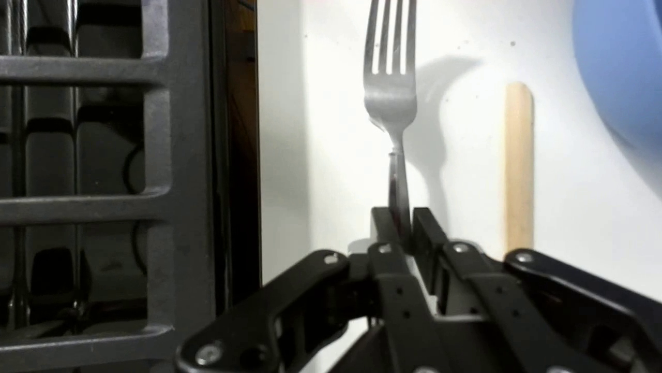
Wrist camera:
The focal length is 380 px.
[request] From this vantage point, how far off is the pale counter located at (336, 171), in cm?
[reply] Estimated at 18.6 centimetres.
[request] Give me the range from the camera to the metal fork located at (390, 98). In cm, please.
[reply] I'd say 17.3 centimetres.
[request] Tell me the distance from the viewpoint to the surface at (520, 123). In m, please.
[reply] The camera is 0.202 metres from the surface at (520, 123).
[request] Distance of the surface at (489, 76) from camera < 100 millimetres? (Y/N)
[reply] N.
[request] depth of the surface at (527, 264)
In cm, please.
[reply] It's 11.7 centimetres away.
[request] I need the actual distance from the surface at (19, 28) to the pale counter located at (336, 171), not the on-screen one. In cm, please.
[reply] Close to 16.1 centimetres.
